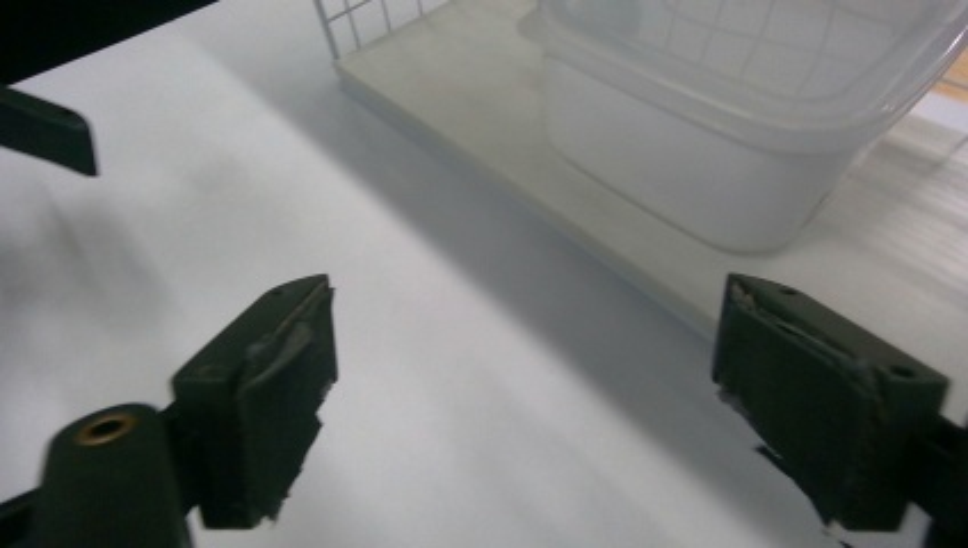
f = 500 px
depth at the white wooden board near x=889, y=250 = 0.183 metres
